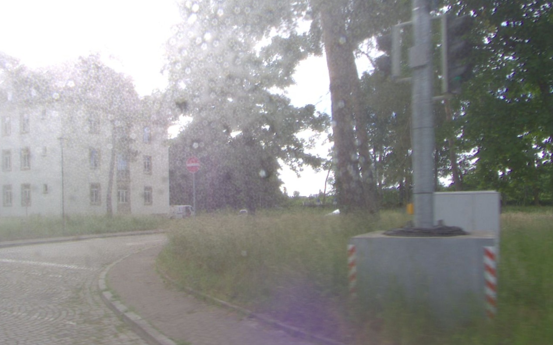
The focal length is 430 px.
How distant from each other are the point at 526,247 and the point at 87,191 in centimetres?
4098

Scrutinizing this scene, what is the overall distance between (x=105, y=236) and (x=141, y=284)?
17.0m

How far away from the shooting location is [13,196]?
4158 centimetres

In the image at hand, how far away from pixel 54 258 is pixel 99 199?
1253 inches

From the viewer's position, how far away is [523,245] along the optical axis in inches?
304

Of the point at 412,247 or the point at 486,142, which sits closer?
the point at 412,247

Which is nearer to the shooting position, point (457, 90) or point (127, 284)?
point (457, 90)

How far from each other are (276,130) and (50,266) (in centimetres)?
1036

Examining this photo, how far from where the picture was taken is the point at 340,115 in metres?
11.8

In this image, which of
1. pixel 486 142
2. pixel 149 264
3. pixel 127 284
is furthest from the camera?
pixel 486 142

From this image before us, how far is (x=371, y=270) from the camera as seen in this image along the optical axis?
468cm

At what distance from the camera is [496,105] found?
49.8ft

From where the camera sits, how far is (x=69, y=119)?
40.0 m

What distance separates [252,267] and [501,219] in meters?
3.83

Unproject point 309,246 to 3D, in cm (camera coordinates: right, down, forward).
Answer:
(42, 92, 556)

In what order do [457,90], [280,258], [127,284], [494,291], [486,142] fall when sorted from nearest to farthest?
[494,291] < [457,90] < [280,258] < [127,284] < [486,142]

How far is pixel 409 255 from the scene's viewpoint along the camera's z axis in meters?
4.61

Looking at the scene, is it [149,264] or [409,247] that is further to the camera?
[149,264]

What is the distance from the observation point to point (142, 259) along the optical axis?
12309 mm

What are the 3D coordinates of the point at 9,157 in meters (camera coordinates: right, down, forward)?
(-27.66, -1.64, 42.28)

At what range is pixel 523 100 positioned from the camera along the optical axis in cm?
1499

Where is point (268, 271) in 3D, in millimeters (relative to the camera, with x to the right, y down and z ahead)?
(-140, 1557, 6938)

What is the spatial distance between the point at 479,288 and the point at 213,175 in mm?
36734
